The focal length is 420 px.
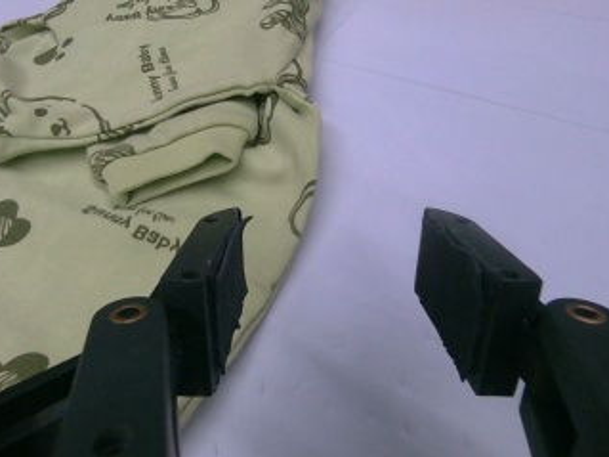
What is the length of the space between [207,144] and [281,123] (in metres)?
0.034

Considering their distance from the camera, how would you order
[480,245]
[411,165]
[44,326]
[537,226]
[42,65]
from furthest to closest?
[42,65]
[411,165]
[537,226]
[44,326]
[480,245]

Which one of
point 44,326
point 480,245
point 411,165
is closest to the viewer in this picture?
point 480,245

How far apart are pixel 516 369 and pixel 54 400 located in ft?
0.260

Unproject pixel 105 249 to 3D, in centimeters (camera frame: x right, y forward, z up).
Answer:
(-7.9, 16.4, -0.8)

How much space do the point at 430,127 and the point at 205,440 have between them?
0.545 ft

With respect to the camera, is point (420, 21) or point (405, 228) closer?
point (405, 228)

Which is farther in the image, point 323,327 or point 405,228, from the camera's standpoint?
point 405,228

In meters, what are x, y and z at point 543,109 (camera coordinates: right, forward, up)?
(0.119, 0.207, 0.059)

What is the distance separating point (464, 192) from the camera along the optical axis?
17.8 centimetres

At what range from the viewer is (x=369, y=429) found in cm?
12.6

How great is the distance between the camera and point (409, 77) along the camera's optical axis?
228 mm

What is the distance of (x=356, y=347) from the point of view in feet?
0.464

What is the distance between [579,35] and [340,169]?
0.175m

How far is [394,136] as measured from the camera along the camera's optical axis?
0.201m

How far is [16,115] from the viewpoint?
191 millimetres

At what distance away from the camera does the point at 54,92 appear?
0.215 metres

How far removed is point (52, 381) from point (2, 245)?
0.440 ft

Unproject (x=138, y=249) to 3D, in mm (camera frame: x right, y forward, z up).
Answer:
(-66, 163, -8)

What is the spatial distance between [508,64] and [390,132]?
0.088 meters

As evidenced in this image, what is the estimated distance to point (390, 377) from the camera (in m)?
0.135

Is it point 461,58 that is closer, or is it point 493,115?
point 493,115

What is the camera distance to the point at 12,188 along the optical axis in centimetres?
18.4
